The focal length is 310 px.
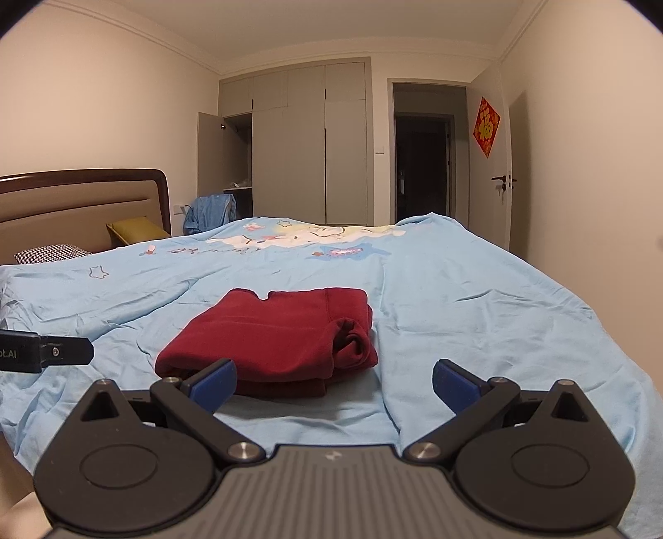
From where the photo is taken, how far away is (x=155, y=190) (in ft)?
6.866

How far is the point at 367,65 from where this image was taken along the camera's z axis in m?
2.584

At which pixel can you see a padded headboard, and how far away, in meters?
[79,203], 1.397 meters

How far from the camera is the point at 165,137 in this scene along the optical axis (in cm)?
233.8

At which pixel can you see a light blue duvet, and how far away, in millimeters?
(477, 311), 503 millimeters

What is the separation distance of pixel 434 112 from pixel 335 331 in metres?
4.251

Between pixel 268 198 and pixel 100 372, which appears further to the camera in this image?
pixel 268 198

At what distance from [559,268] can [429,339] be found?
2.066m

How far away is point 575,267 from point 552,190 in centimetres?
64.4

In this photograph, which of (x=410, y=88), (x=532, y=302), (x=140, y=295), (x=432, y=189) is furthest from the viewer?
(x=432, y=189)

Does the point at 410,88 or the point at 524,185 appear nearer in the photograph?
the point at 524,185

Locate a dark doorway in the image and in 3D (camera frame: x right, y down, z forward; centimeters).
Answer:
(421, 166), at (125.4, -176.0, 411.6)

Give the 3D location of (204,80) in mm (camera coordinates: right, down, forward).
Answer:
(-1462, -2315, 2635)

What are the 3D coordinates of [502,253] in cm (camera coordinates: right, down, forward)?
(48.8, -9.9, 80.0)

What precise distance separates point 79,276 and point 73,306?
25.9 centimetres

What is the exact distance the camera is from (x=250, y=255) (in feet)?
3.500

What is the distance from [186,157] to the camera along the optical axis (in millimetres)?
2670

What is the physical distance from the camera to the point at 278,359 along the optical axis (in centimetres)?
30.4

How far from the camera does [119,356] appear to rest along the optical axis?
357mm

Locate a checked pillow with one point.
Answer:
(52,252)

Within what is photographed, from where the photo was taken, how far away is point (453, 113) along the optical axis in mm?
3507
